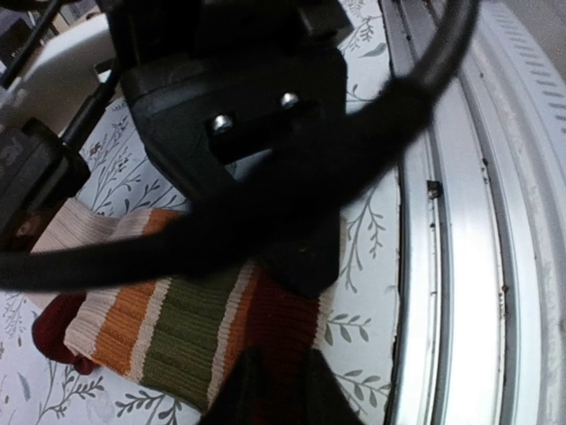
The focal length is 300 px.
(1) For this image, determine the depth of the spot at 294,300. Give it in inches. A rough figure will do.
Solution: About 4 in
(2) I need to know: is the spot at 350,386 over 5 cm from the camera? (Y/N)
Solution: Y
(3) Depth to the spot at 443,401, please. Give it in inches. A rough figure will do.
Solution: About 3 in
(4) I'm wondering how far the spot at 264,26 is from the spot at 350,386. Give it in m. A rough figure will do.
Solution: About 0.12 m
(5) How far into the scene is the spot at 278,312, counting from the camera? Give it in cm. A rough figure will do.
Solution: About 10 cm
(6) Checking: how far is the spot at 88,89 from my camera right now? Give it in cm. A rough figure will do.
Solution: About 8 cm
